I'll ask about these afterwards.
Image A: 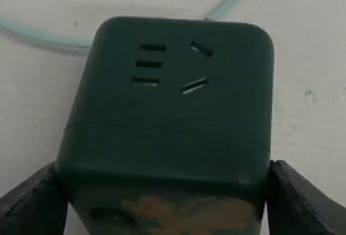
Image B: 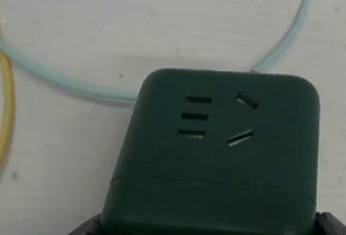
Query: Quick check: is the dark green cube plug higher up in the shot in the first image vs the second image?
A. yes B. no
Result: A. yes
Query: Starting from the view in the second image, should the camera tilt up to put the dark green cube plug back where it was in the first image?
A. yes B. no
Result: B. no
